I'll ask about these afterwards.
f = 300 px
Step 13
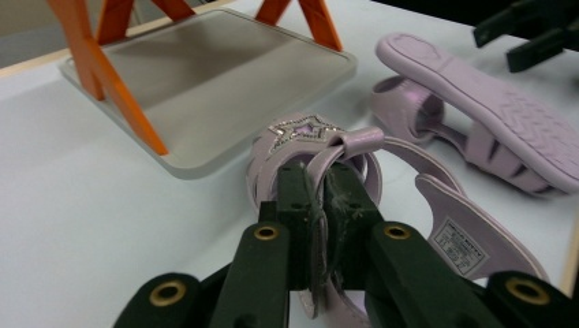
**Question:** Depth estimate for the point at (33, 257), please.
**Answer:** 0.181 m

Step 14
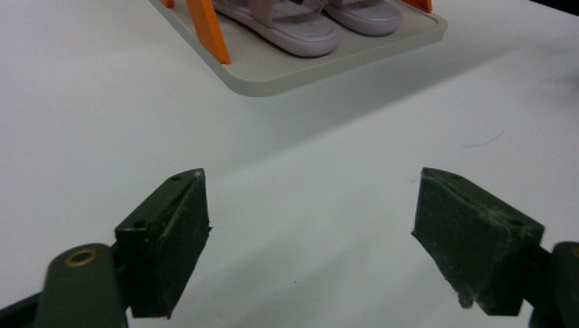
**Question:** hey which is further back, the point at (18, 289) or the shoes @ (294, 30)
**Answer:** The shoes @ (294, 30)

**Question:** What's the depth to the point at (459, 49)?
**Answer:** 0.287 m

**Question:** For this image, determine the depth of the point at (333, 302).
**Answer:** 0.119 m

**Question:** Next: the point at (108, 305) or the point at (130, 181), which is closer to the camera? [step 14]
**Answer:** The point at (108, 305)

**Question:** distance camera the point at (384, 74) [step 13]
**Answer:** 0.341 m

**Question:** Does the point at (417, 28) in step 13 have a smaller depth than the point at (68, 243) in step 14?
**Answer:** Nope

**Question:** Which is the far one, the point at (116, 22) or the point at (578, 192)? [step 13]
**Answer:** The point at (116, 22)

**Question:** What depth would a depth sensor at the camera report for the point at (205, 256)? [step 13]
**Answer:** 0.184 m

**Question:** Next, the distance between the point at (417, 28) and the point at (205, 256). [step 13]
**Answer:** 0.436 m

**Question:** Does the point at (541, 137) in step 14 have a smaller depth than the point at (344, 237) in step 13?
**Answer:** Nope

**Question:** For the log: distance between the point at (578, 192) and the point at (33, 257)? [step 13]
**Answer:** 0.347 m

